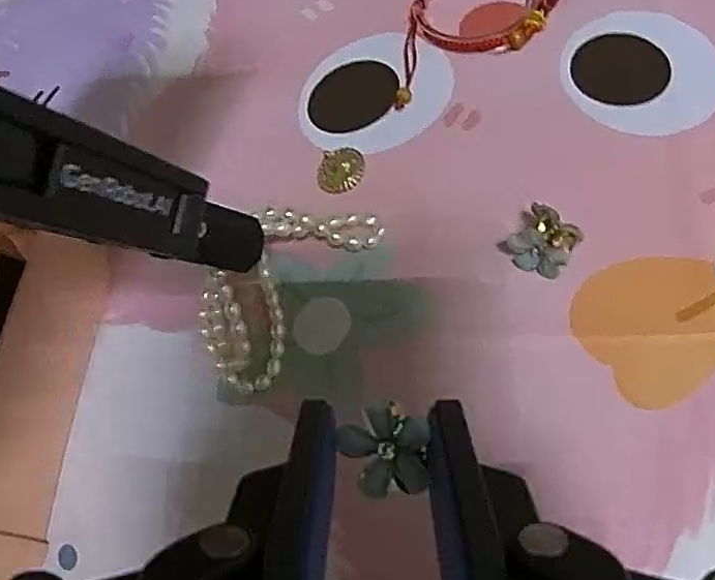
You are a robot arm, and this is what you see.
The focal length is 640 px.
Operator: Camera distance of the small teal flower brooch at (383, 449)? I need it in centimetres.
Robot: Approximately 12.6 centimetres.
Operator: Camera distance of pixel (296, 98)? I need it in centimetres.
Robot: Approximately 27.4 centimetres.
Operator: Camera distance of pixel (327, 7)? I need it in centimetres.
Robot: Approximately 29.7 centimetres.
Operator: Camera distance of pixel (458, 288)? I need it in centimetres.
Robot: Approximately 21.0 centimetres.
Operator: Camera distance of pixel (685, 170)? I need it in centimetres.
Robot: Approximately 19.9 centimetres.
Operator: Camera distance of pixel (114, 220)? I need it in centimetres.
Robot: Approximately 10.6 centimetres.
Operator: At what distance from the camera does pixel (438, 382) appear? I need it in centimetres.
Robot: Approximately 19.8 centimetres.
